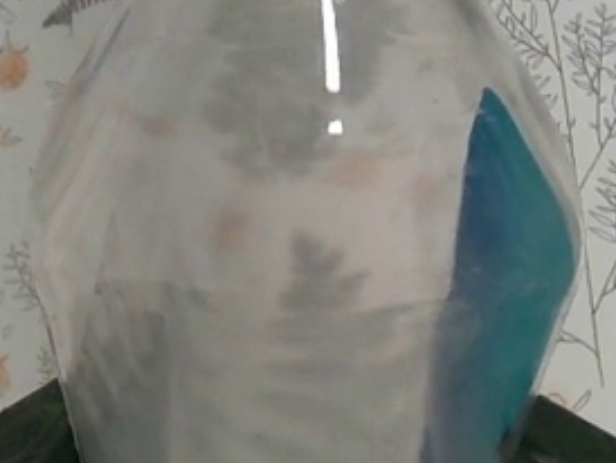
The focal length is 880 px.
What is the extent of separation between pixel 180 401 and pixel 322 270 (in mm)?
19

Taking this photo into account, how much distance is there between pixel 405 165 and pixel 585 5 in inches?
10.67

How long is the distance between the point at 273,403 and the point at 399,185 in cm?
2.3

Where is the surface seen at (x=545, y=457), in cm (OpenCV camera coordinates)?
(2.4, 2.3, 9.0)

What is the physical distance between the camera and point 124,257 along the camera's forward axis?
79 millimetres

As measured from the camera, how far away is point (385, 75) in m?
0.076

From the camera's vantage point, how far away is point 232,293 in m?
0.076

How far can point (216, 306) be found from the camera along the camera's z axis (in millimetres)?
76

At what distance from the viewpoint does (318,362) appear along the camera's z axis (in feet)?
0.256

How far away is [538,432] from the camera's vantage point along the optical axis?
0.318ft

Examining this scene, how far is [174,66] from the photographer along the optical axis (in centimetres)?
7.6

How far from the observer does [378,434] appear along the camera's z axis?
0.083 metres

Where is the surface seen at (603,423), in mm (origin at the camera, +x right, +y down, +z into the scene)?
(105, 68, 313)

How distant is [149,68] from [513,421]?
51 millimetres

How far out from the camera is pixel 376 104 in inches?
3.00

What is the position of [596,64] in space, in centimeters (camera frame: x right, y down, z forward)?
(10.4, -6.1, 31.9)

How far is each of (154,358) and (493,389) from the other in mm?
34
